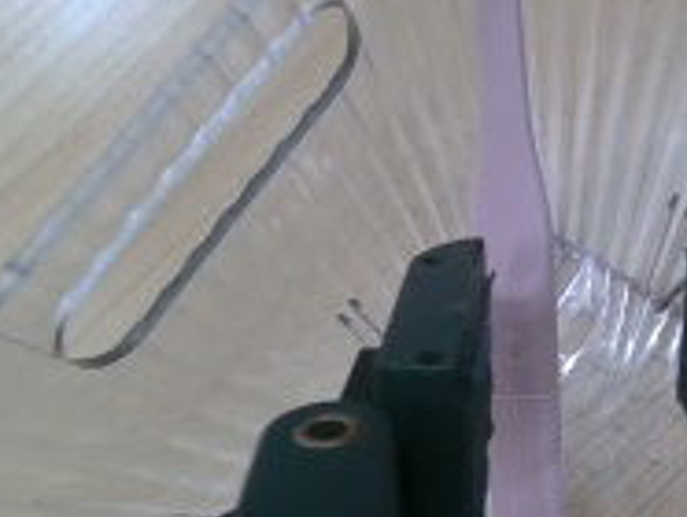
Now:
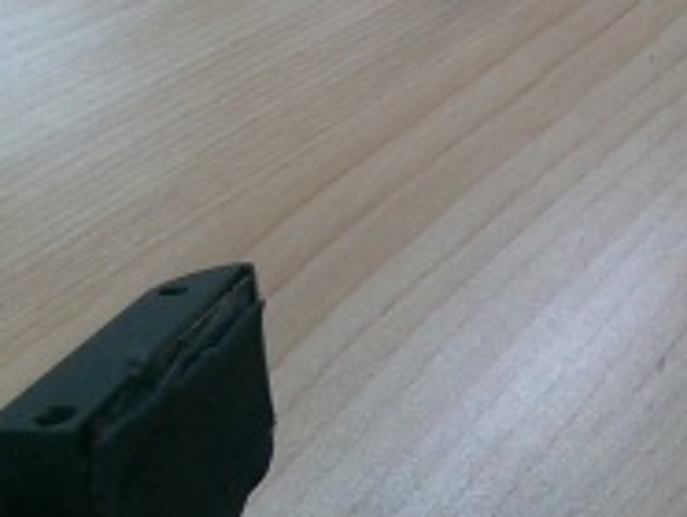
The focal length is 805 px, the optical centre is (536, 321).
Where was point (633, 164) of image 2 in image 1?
out of view
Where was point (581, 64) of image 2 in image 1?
out of view
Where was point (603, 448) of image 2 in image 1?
out of view
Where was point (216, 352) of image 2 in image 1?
on the gripper
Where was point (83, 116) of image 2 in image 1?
out of view
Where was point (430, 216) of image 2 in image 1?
out of view
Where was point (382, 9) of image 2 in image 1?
out of view
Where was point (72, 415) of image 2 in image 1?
on the gripper
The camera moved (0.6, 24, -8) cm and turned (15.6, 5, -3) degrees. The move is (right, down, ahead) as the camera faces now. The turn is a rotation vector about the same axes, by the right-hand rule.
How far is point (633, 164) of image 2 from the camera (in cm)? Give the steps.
Match in image 1: out of view, so can't triangulate
Depth by eye ≈ 17.7 cm
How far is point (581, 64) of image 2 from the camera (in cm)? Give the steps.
Match in image 1: out of view, so can't triangulate
Depth by eye ≈ 19.2 cm
